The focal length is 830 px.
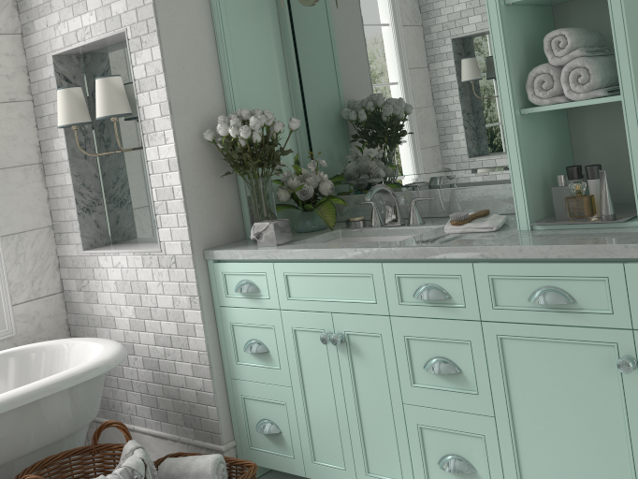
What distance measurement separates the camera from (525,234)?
3.09m

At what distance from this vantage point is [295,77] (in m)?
4.32

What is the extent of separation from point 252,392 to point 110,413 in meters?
1.12

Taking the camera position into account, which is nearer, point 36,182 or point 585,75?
point 585,75

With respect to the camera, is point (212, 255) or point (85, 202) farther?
point (85, 202)

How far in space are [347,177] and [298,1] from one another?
944 mm

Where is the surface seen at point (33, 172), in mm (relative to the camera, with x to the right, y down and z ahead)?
(-1621, -376, 4607)

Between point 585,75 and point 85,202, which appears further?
point 85,202

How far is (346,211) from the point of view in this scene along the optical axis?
427cm

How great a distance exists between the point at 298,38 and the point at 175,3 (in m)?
0.71

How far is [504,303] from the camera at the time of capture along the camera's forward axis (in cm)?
297

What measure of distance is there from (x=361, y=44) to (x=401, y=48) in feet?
0.78

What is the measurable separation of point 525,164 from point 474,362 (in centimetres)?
76

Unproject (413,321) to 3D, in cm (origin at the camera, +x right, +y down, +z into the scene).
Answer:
(36, 31, 324)

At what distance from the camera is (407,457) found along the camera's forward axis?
3399 millimetres

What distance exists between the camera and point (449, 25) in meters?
3.68

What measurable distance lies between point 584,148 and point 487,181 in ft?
1.50

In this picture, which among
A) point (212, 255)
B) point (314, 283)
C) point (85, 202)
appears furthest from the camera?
point (85, 202)

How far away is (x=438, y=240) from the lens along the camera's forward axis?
10.6ft

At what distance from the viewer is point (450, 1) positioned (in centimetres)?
365

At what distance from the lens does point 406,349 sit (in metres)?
3.29

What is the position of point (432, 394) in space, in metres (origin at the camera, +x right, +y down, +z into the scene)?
(0.43, 0.58, 3.25)

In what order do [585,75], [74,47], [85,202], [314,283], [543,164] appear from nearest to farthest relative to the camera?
[585,75], [543,164], [314,283], [74,47], [85,202]
